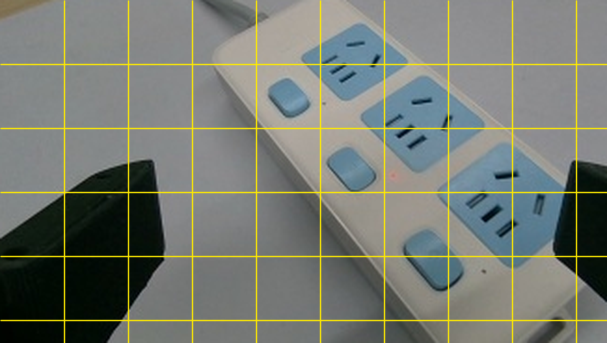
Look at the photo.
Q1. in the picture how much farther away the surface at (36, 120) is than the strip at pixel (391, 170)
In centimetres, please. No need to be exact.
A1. 8 centimetres

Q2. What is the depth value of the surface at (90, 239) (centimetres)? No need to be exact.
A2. 7 centimetres

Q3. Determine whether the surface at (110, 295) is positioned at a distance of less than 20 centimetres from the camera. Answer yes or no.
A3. yes

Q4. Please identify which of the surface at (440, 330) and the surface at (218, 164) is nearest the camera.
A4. the surface at (440, 330)

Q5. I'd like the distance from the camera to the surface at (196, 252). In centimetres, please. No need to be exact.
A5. 17 centimetres

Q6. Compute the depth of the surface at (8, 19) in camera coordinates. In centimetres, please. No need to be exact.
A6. 27 centimetres

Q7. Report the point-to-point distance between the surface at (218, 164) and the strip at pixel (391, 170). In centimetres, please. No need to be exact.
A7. 8 centimetres

